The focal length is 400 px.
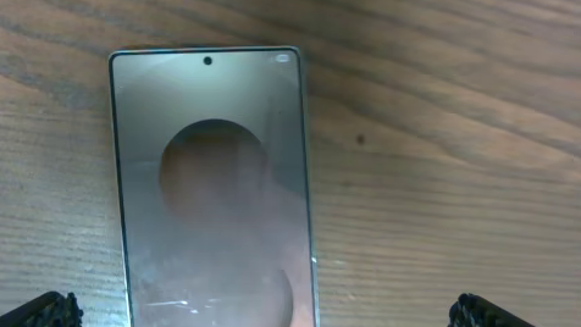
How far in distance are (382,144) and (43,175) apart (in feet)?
0.467

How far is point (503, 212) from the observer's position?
0.657 ft

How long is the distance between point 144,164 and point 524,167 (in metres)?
0.180

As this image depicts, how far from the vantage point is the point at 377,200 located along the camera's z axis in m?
0.183

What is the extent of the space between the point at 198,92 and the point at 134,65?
0.084ft

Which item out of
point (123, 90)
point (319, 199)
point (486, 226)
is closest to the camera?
point (123, 90)

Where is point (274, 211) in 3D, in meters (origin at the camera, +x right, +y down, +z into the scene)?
(-0.007, 0.020, 0.164)

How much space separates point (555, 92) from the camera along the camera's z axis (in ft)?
0.682

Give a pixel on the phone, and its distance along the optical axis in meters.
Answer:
[212, 201], 0.157 meters

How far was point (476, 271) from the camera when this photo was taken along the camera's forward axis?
197mm

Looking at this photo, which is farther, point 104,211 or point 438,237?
point 438,237

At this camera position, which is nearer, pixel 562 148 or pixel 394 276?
pixel 394 276

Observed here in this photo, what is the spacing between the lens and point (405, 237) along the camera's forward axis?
0.612ft

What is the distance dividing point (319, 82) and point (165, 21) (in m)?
0.068

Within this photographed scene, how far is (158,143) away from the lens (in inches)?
5.86

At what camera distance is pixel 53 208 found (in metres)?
0.147

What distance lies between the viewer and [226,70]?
0.514ft

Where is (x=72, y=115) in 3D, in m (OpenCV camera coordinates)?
(-0.085, -0.019, 0.149)
